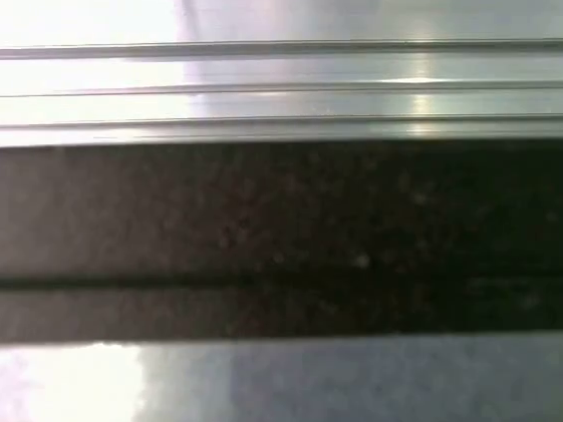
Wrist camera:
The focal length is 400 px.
Camera-to-spot at x=306, y=91 range (metres)?
=> The range from the camera to the spot at x=306, y=91 is 0.207 m.
Camera-to-spot at x=457, y=64 range (metres)?
=> The range from the camera to the spot at x=457, y=64 is 0.206 m.
Camera-to-spot at x=20, y=83 range (metres)?
=> The range from the camera to the spot at x=20, y=83 is 0.207 m.
